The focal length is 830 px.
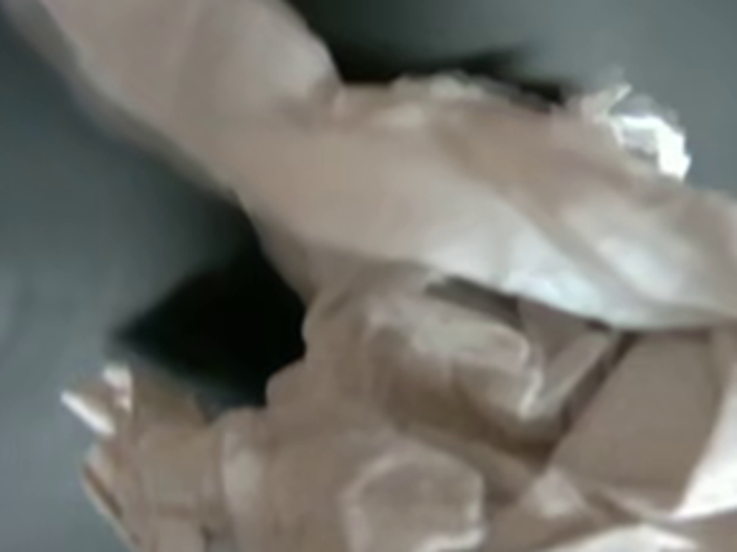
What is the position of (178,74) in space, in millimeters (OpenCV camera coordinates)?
(-17, -19, 81)

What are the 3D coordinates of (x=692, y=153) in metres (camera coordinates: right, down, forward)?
(0.036, -0.014, 0.088)

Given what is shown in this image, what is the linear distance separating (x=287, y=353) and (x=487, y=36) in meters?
0.041

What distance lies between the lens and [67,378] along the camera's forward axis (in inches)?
3.71

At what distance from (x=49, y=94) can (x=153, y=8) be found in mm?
14

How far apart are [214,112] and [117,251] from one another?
20 mm

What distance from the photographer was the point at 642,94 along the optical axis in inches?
3.37

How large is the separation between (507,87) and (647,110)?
0.050 feet

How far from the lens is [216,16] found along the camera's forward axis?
8.0 cm

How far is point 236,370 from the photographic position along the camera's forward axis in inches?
3.78

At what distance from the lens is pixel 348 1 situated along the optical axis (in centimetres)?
8.3

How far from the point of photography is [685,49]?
0.275 ft

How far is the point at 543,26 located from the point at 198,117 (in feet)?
0.116

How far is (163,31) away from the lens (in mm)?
81

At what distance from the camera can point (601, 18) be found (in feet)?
0.272

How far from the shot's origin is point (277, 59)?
8.0 centimetres

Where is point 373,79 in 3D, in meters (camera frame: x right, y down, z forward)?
(0.001, -0.020, 0.086)
